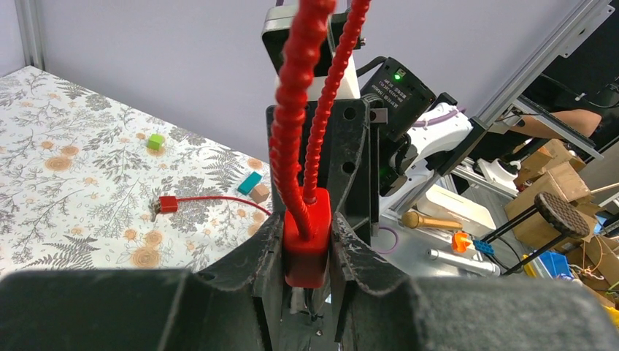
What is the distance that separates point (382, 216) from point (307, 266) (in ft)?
2.620

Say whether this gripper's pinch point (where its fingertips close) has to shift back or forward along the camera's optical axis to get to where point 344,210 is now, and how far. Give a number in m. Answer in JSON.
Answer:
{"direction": "forward", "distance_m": 0.051}

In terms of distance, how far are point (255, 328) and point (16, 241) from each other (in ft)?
1.992

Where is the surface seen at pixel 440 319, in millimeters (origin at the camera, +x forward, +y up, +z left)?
(31, -14, -13)

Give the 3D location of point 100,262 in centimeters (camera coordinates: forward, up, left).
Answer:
(50.8, -13.7, 34.4)

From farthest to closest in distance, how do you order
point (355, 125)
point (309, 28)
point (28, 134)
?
1. point (28, 134)
2. point (355, 125)
3. point (309, 28)

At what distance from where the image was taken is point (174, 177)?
2.271 ft

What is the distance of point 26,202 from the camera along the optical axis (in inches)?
20.72

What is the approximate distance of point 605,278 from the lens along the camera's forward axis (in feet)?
8.144

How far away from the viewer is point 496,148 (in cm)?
133.1

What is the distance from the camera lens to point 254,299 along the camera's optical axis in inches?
2.69

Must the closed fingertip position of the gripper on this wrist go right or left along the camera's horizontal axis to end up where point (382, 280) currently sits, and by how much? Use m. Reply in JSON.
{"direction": "right", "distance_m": 0.019}

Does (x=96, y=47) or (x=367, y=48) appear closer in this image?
(x=367, y=48)

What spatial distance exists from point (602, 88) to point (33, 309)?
1032 mm

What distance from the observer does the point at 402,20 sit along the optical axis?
635 mm

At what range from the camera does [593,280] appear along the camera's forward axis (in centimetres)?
249.5

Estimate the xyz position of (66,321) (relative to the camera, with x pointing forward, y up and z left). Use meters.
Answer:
(0.031, -0.014, 0.025)

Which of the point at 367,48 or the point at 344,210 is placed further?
the point at 367,48

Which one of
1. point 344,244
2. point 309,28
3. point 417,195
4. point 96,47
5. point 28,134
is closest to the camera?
point 309,28

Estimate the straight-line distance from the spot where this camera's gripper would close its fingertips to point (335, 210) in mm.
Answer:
29

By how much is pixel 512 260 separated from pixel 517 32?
229.3 centimetres

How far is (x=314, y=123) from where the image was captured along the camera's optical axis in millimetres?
117

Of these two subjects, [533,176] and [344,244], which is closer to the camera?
[344,244]

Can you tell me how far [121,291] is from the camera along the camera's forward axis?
1.30 inches

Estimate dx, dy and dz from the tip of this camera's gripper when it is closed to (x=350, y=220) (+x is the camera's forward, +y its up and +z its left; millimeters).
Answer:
(54, -8, -28)

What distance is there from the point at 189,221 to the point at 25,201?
26.5cm

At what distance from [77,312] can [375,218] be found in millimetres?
200
